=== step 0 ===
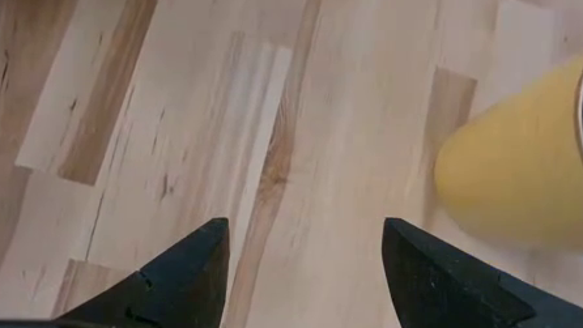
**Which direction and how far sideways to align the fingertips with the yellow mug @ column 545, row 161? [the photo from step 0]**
right: 9.9 centimeters

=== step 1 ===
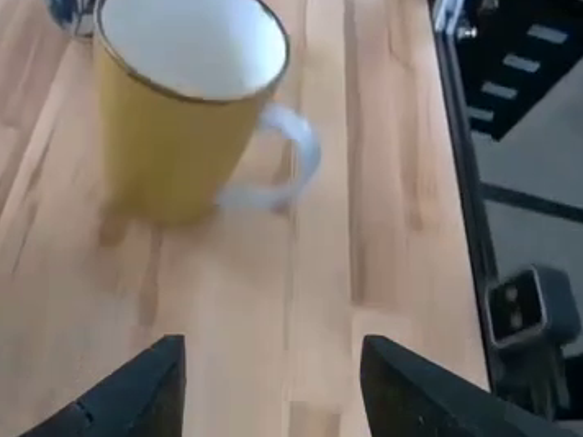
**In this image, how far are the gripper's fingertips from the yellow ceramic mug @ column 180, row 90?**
16.1 centimeters

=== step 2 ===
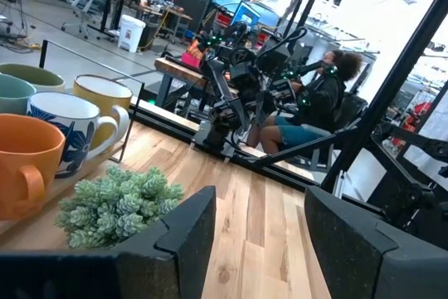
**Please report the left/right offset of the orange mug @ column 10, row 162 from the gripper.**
left: 24.0 centimeters

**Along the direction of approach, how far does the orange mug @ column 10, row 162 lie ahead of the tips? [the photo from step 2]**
14.8 centimeters

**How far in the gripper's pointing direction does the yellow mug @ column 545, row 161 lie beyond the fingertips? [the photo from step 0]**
6.3 centimeters

